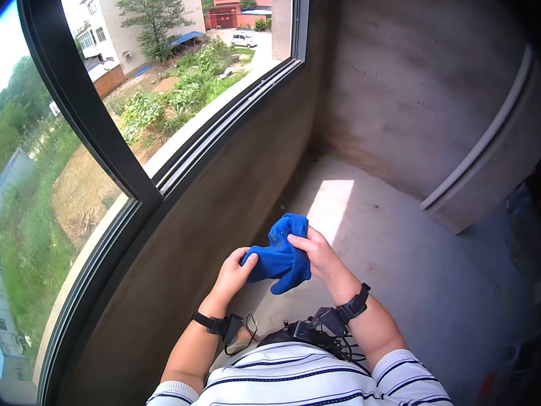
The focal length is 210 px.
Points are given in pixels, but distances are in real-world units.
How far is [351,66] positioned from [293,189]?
110.6 cm

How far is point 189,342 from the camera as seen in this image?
1.039 ft

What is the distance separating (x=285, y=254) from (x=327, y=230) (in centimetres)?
123.4

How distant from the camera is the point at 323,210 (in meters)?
1.64

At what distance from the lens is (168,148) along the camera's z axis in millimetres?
552

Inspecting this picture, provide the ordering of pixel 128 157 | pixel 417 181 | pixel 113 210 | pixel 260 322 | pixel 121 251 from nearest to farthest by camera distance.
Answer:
pixel 128 157
pixel 121 251
pixel 113 210
pixel 260 322
pixel 417 181

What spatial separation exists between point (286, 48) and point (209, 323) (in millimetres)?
1203

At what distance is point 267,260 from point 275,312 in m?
1.08

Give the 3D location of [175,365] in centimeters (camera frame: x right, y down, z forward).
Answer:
(-18.3, 32.8, 29.0)

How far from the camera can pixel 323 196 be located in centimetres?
172.1

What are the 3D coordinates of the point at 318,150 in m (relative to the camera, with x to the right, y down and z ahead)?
(0.464, -0.503, 1.920)

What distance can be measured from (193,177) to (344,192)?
1.51m

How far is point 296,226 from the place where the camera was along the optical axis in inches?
15.53

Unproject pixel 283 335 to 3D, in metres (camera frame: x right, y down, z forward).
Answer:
(0.037, 0.323, 0.434)

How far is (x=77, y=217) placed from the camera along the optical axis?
259.76 inches

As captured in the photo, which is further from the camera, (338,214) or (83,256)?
(338,214)

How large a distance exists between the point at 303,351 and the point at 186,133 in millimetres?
662

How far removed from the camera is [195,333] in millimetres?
332

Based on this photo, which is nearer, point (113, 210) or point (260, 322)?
point (113, 210)

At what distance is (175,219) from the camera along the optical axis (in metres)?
0.54

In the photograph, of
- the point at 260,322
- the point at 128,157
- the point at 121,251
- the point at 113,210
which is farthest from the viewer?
the point at 260,322

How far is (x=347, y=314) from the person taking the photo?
13.21 inches
